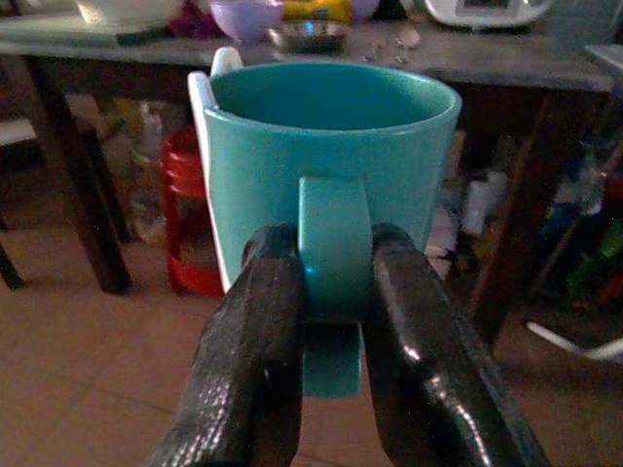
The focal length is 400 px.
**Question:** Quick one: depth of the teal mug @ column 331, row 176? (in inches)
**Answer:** 3.7 inches

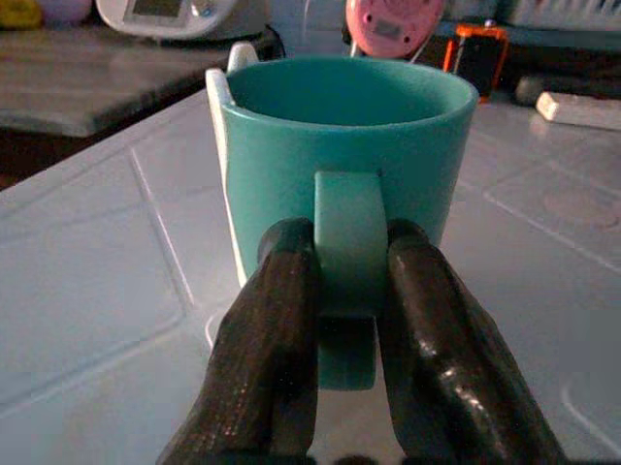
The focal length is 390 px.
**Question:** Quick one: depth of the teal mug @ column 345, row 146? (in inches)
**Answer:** 3.6 inches

